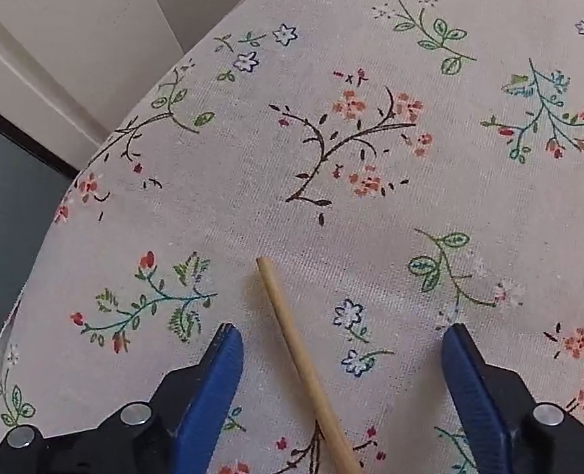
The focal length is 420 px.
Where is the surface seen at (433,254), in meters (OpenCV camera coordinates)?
(0.047, 0.006, 0.134)

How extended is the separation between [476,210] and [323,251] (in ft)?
0.183

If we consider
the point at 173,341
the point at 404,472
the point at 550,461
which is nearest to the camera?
the point at 550,461

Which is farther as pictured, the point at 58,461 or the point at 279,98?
the point at 279,98

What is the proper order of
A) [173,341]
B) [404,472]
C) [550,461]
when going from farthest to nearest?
[173,341], [404,472], [550,461]

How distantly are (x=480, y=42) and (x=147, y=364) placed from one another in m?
0.183

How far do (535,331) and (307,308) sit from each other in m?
0.079

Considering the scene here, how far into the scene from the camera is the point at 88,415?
132mm

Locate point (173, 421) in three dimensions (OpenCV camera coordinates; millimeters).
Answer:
(-26, 39, 79)

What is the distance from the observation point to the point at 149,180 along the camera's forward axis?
0.154 metres

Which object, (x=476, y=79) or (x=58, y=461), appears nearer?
(x=58, y=461)

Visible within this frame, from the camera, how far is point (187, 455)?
75 mm

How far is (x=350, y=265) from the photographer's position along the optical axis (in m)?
0.137

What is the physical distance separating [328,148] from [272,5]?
3.17 inches

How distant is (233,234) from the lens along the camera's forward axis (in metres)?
0.144

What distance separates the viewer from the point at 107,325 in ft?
0.462

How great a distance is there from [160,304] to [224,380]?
0.152 ft

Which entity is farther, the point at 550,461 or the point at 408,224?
the point at 408,224

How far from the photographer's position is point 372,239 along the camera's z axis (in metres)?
0.138

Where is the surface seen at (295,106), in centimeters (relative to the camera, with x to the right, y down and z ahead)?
(0.0, -5.0, 15.3)

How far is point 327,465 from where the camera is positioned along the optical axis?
0.397ft

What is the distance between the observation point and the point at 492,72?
0.479 ft

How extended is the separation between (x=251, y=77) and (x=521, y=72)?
11.2 cm
